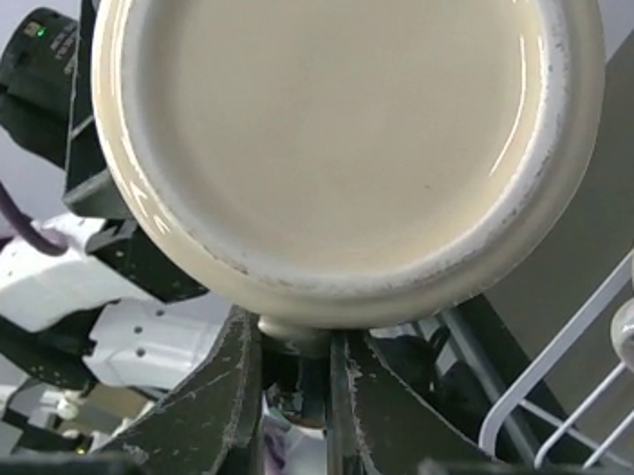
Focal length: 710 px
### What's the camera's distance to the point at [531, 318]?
approx. 60 cm

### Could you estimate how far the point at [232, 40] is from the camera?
approx. 11 cm

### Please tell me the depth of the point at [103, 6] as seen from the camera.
approx. 11 cm

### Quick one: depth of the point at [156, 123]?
approx. 11 cm

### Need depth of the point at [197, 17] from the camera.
approx. 11 cm

